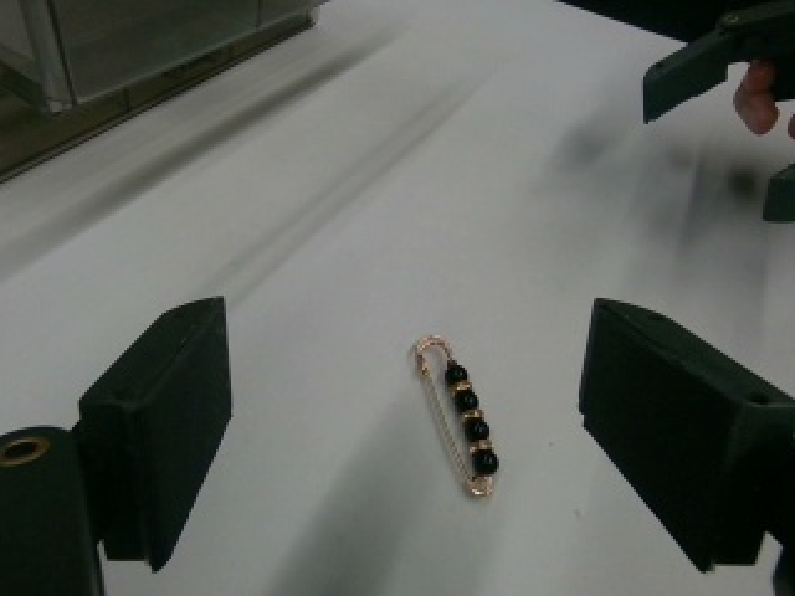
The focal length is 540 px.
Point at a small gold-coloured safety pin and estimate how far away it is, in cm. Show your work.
Position in the image: (475, 478)
Edge pixels: (427, 336), (490, 495)
Span in pixels = √((490 - 427)² + (495 - 336)²) = 171 px
Real span ≈ 5.4 cm
Distance from the camera = focal length · real span / span in pixels = 540 · 5.4 / 171 = 17.1 cm
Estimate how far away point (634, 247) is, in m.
0.242
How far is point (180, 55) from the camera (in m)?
0.159
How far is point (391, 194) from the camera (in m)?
0.240
